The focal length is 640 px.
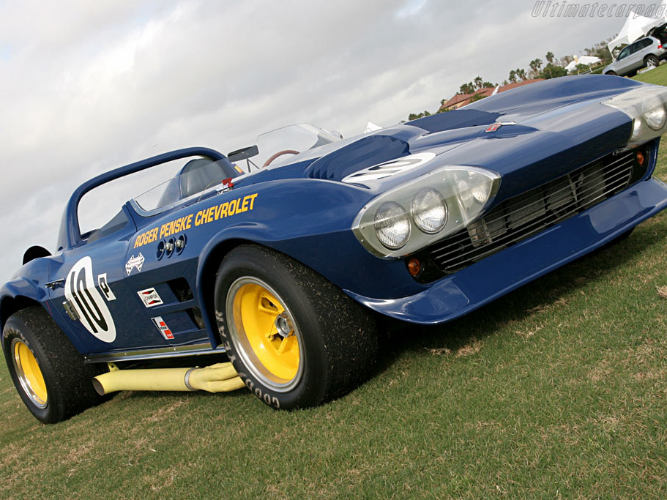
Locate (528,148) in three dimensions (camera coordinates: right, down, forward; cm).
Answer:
(75, -39, 242)

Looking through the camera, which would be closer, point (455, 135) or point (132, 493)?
point (132, 493)

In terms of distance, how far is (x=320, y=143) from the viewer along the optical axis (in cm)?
426

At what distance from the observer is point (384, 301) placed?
2.39 m

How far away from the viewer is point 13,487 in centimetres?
300

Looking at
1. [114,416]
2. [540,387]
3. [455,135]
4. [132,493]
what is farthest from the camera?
[114,416]

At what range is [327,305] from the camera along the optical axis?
7.90ft

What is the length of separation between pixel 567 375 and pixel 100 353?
10.1 ft

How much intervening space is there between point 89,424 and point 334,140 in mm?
2359

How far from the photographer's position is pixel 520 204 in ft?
8.25

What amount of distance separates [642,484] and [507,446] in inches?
16.1

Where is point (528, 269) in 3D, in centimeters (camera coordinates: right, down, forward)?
(74, 7, 240)

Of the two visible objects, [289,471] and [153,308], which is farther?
[153,308]

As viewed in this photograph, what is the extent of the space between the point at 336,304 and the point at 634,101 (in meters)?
1.64

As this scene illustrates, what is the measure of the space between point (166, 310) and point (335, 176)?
3.74 feet

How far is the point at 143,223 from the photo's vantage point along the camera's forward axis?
146 inches

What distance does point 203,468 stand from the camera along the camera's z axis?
2.43 m

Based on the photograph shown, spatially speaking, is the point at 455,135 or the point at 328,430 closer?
the point at 328,430

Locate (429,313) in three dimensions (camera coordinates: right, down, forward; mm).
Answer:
(347, 230, 2303)

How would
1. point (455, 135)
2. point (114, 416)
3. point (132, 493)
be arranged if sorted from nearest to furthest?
point (132, 493)
point (455, 135)
point (114, 416)

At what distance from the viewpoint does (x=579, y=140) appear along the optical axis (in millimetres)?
2512

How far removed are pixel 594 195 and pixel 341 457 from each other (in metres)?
1.59

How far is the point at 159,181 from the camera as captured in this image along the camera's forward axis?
13.8 feet
